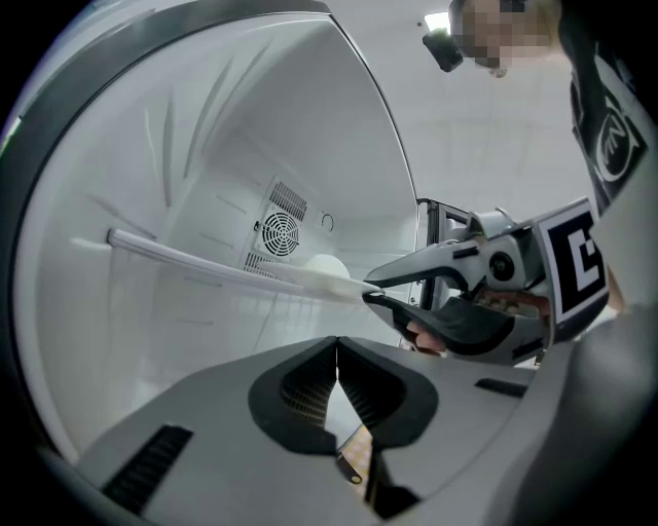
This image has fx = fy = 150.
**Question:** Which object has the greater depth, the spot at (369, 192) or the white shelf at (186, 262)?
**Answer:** The spot at (369, 192) is farther.

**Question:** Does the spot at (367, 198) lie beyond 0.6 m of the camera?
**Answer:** No.

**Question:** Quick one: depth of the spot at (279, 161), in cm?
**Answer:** Looks like 25 cm.

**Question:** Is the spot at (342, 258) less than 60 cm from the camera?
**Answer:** Yes.

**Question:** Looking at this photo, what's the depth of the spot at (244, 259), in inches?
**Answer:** It's 9 in away.

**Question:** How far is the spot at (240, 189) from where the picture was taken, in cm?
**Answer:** Maybe 21 cm.

